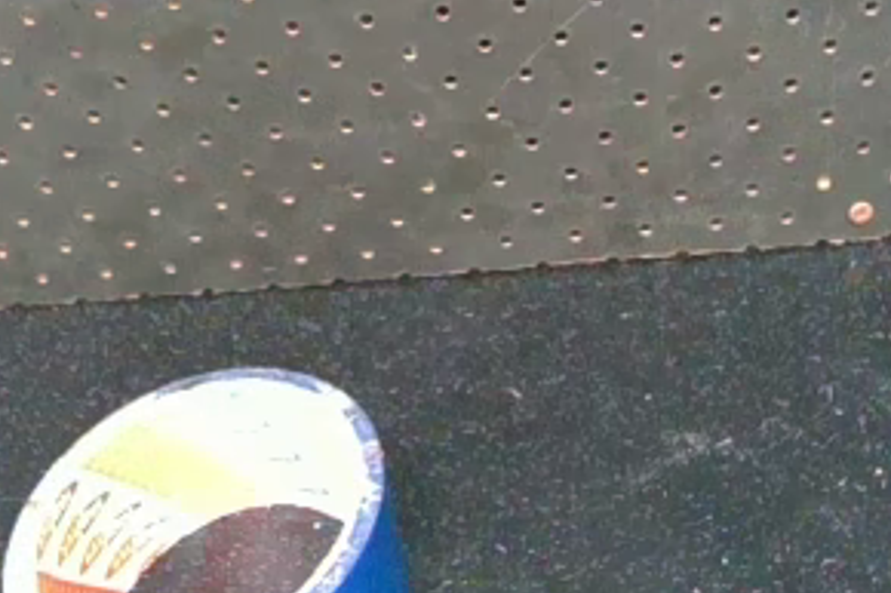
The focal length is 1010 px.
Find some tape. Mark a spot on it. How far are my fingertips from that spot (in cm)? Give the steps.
Where the fingertips would meet: at (449, 475), depth ≈ 9.9 cm
Tape: at (201, 573), depth ≈ 27.5 cm
Ahead = object depth - fingertip depth = 27.5 - 9.9 = 17.6 cm
Right of the fingertips ≈ -6.8 cm
Down from the fingertips ≈ 8.1 cm
Straight-line distance = √(ahead² + right² + down²) = √(17.6² + (-6.8)² + 8.1²) = 20.5 cm
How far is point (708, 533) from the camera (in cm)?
27.4
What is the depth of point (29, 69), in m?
0.356
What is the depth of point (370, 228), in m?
0.378
